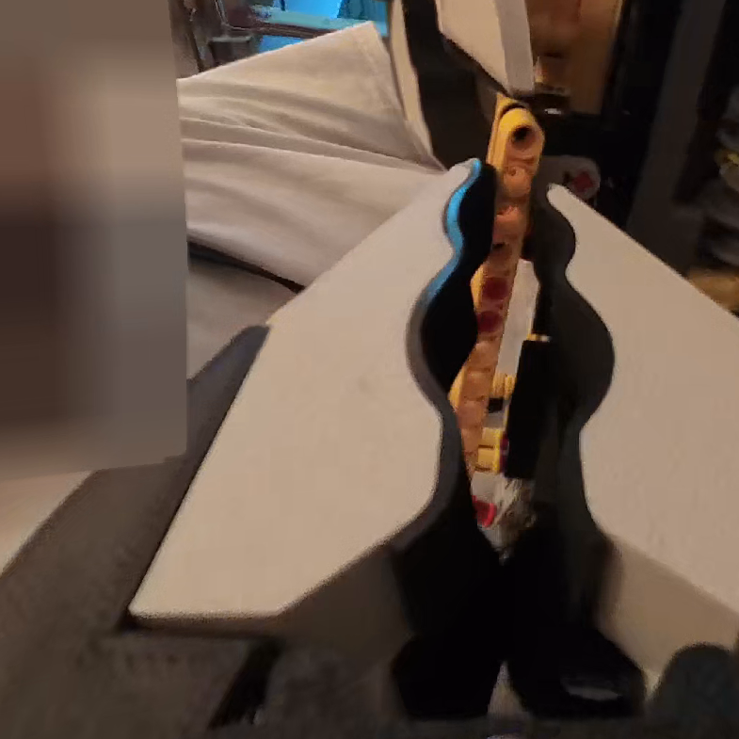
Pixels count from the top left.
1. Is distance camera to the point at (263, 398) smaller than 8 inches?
Yes.
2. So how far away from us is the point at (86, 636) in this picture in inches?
2.8 inches.
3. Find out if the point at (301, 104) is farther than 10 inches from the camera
Yes.
